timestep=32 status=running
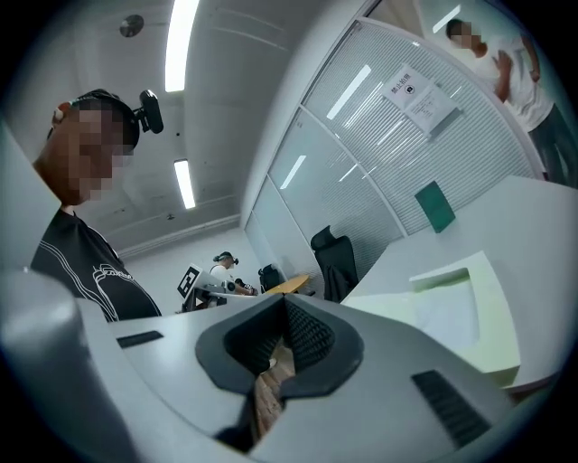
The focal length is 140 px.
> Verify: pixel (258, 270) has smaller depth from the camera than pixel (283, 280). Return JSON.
{"answer": false}
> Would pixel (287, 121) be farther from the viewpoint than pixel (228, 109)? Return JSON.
{"answer": false}
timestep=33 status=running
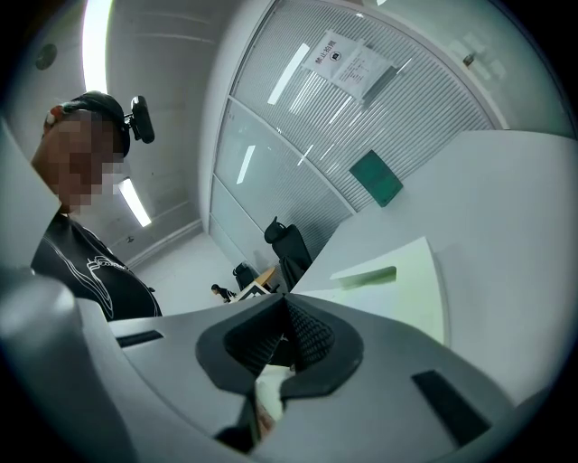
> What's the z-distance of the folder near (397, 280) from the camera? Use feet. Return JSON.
{"answer_ft": 0.6}
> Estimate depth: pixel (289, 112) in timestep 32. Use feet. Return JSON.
{"answer_ft": 4.6}
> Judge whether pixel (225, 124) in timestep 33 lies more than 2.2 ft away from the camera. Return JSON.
{"answer": true}
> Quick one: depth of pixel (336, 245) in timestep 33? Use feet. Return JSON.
{"answer_ft": 2.4}
